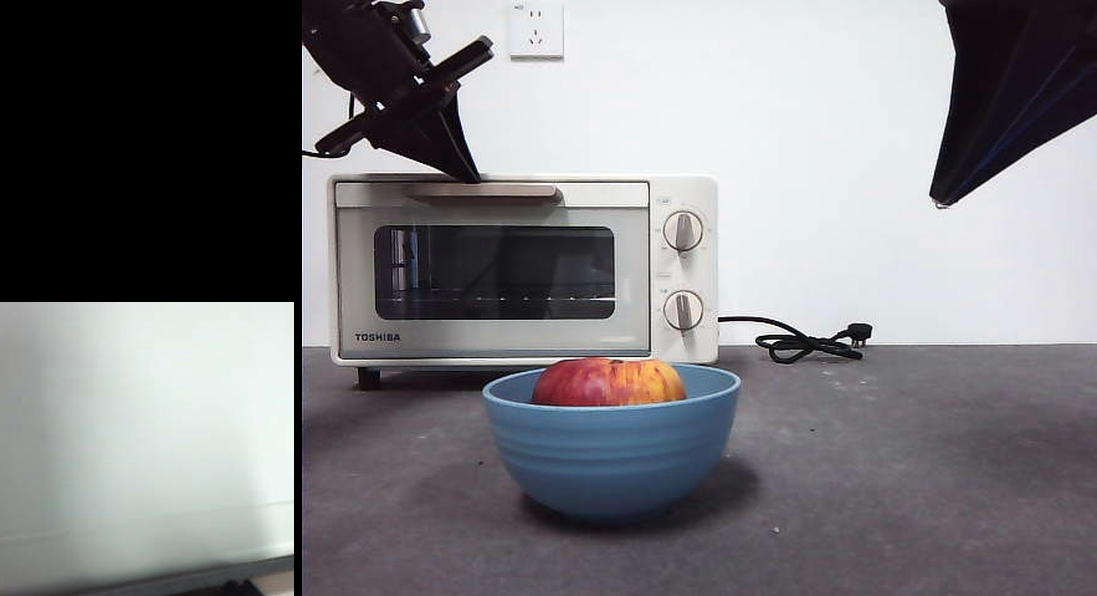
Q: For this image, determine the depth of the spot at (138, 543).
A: 12.1 cm
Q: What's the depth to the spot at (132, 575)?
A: 12.0 cm
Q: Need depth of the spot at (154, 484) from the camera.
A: 12.7 cm
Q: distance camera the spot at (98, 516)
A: 12.1 cm
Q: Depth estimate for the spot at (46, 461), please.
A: 12.3 cm
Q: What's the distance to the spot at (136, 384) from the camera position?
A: 13.6 cm
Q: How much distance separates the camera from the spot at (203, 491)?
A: 13.0 cm
